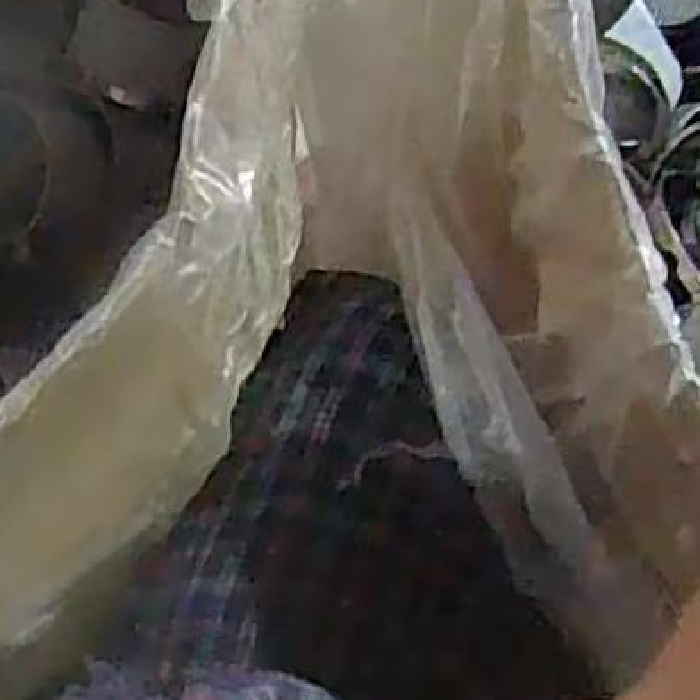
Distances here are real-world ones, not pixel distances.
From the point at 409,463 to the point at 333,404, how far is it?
0.147 feet

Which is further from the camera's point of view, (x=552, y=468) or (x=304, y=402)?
(x=304, y=402)

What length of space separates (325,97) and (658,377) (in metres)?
0.28

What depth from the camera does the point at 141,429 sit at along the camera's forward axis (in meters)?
0.44

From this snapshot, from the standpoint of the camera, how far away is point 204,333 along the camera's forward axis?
42.0 cm

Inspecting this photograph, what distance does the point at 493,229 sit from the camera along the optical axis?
1.467 feet

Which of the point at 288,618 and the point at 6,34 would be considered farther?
the point at 6,34

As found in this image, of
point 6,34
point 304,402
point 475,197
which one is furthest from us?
point 6,34

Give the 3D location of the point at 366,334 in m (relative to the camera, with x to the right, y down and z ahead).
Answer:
(0.008, -0.007, 0.503)

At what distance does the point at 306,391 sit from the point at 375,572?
0.279ft

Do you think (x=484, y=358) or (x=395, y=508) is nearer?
(x=484, y=358)

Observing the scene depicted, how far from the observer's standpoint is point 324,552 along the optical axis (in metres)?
0.47

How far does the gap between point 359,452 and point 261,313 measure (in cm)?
7.4

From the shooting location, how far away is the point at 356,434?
0.48m

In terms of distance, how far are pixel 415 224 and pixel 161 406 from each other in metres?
0.12

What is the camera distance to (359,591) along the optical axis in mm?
470

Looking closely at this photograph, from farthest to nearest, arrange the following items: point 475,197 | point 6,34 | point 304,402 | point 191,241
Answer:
1. point 6,34
2. point 304,402
3. point 475,197
4. point 191,241

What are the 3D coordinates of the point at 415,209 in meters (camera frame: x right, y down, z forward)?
(0.027, -0.057, 0.446)

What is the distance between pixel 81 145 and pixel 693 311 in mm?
425

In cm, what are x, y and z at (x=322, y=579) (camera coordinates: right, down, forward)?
(-1.1, 9.6, 46.6)

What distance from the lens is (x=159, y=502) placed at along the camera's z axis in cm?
47.8

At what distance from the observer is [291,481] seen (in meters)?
0.48

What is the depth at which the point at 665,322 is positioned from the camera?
0.35 meters
